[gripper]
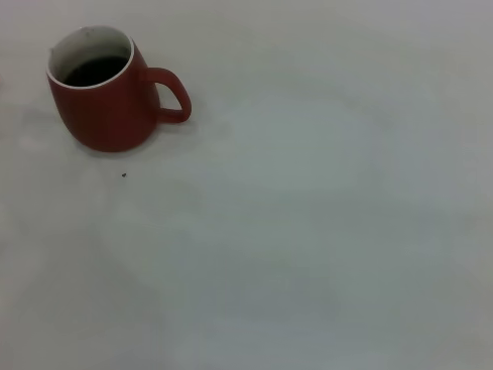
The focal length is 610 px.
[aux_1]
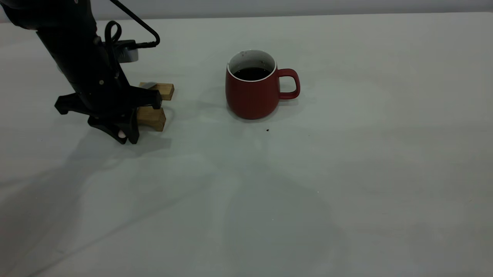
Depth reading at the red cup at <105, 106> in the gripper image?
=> 54.4 centimetres
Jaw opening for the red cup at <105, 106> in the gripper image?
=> 9.1 centimetres
